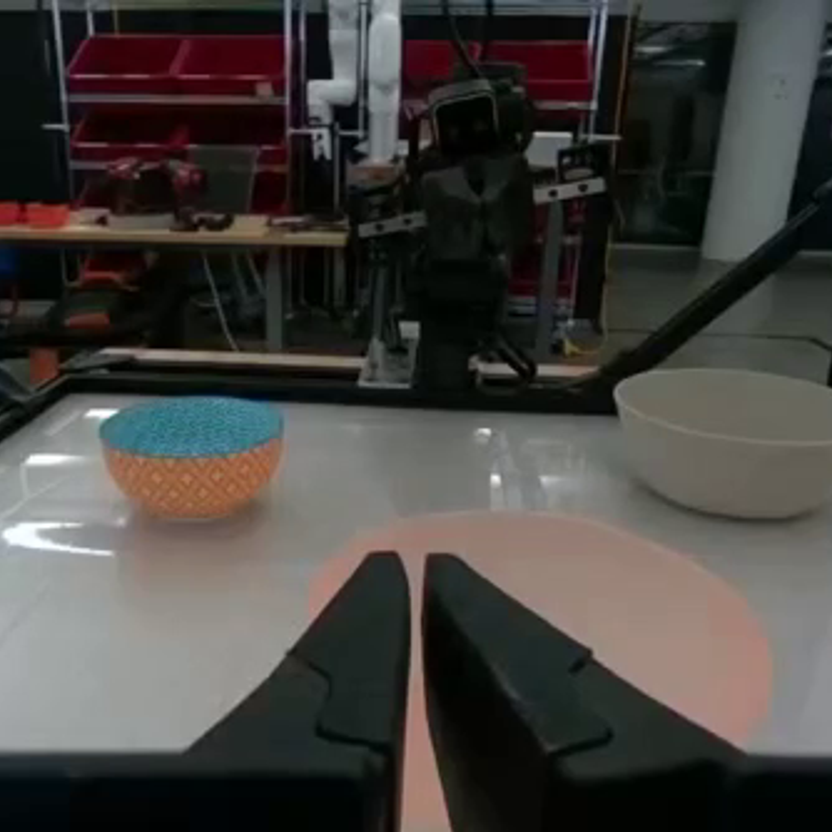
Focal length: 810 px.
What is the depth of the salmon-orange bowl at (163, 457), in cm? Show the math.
Actual size: about 11.3 cm
Edge pixels: (105, 458), (280, 458)
Apparent size = 280 - 105 = 175 px
Distance from the camera = focal length * actual size / apparent size = 810 * 11.3 / 175 = 52.3 cm
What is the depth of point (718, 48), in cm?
442.8
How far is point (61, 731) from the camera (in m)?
0.358
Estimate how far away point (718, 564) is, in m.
0.502
